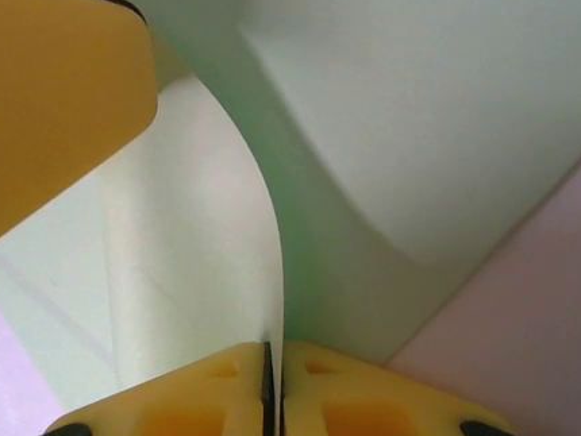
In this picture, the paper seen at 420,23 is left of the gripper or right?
Right
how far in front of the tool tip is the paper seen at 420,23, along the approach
0.7 cm
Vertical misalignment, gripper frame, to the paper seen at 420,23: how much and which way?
Up by 5.8 cm
